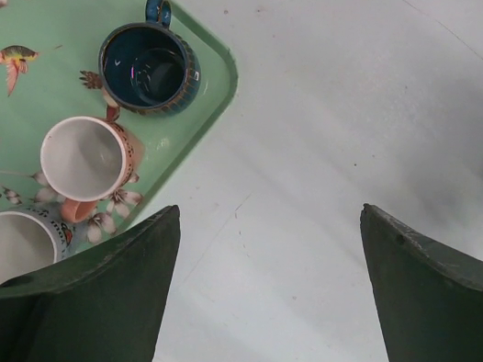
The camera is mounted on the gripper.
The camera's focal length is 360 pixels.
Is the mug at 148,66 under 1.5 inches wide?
Nope.
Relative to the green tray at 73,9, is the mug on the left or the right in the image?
right
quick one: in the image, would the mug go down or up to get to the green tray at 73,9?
up
